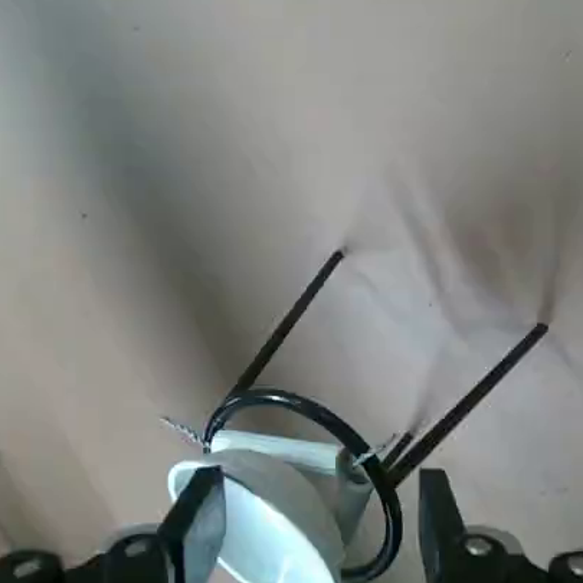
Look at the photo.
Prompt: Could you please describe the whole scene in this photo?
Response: A black gripper is at the bottom edge of the view, with a white cup-like vessel between its jaws. Near the vessel is a black ring stand with thin dark legs, along with pale tubes and twisted wire at the ring. The surface behind them is pale and mostly bare, with soft shadows and a few small specks.

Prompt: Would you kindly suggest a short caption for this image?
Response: White vessel and black ring stand near a gripper

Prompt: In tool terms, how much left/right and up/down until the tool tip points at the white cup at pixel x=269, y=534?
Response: Left: 1.6cm / down: 1.5cm.

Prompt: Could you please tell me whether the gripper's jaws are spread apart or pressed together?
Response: Spread apart

